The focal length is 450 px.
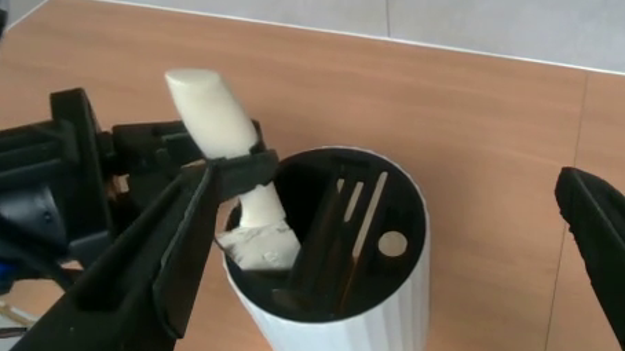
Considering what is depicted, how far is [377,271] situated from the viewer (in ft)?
0.995

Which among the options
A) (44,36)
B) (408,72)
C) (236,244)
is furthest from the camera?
(44,36)

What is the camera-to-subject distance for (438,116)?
66.4 cm

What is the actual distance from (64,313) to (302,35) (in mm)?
787

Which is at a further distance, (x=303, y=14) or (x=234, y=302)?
(x=303, y=14)

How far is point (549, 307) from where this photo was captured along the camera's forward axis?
448mm

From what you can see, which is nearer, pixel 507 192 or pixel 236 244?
pixel 236 244

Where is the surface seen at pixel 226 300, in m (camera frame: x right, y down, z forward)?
(-0.099, 0.147, 0.533)

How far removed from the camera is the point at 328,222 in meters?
0.326

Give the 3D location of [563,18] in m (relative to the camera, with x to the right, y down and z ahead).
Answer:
(0.347, -0.217, 0.593)

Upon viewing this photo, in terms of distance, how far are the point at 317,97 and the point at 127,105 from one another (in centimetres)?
36.3

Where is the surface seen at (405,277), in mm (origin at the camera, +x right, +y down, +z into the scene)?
(63, 69, 296)

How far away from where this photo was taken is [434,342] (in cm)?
45.1

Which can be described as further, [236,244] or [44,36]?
[44,36]

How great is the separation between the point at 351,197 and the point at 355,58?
0.478 meters

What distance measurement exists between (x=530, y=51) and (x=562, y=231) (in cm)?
29.7

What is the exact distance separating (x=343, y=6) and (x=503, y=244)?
469 mm

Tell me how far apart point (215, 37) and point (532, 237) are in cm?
67.1

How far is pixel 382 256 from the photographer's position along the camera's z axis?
0.308 m

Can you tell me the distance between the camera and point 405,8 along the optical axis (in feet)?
2.293

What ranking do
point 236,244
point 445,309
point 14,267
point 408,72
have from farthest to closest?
point 408,72 > point 445,309 > point 236,244 > point 14,267

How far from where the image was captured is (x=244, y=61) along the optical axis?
83.7cm

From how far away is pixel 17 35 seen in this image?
1041 mm
